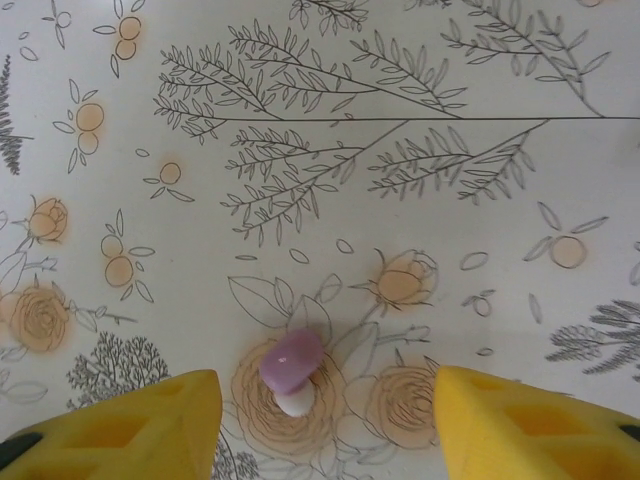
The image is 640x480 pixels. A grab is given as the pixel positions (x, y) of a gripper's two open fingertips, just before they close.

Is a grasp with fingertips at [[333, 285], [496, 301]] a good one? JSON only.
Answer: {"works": false, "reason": "misses"}

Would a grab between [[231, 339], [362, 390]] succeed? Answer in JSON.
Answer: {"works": true}

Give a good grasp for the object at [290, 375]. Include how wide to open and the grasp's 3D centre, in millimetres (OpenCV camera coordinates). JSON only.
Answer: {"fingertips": [[235, 348], [354, 385]], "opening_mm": 42, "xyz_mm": [-10, 41, 127]}

